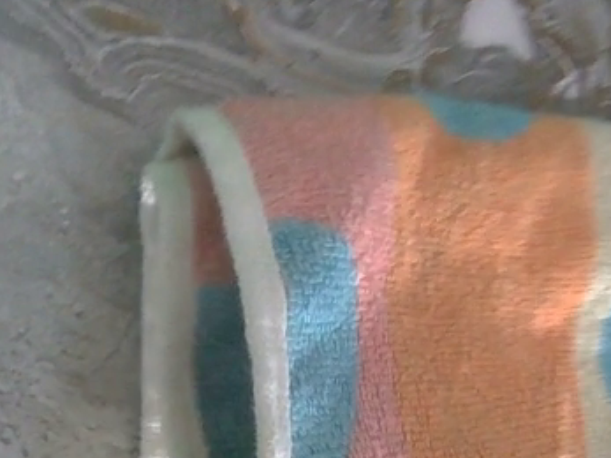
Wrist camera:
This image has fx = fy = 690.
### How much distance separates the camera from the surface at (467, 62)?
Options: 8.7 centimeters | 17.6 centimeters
17.6 centimeters

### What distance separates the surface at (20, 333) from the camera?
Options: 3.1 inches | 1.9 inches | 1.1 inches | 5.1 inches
5.1 inches

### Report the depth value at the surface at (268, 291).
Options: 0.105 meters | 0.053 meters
0.105 meters

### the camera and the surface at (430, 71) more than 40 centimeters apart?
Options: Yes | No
No

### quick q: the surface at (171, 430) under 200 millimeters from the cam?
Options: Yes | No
Yes

